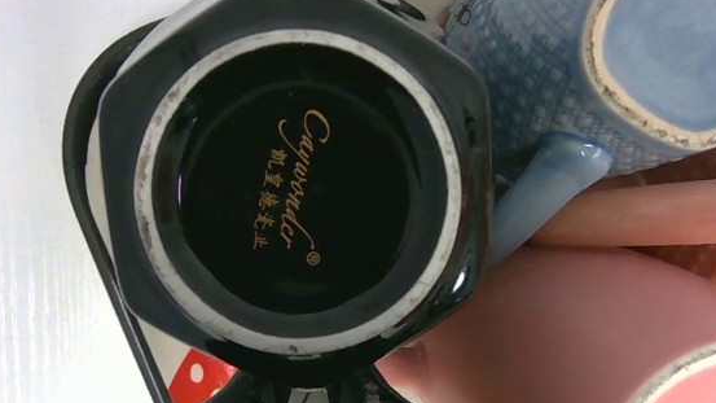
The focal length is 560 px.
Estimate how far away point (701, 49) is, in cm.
10.3
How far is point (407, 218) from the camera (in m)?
0.091
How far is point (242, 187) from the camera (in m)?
0.093
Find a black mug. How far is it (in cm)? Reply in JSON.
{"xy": [289, 143], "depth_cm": 9.1}
